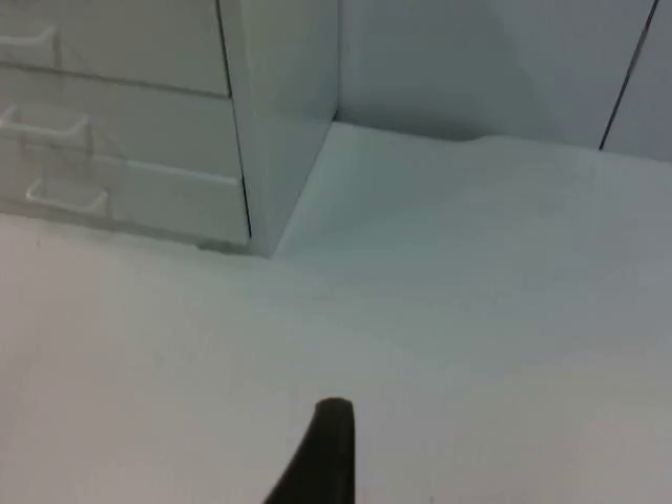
- how far away is the cabinet at (285, 105) from the camera in this shot
Use m.
- The distance from the camera to the cabinet at (285, 105) is 0.533 m.
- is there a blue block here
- No.
- Estimate the camera's range to the surface at (105, 479). Use m.
- The z-distance from the camera to the surface at (105, 479) is 0.436 m.
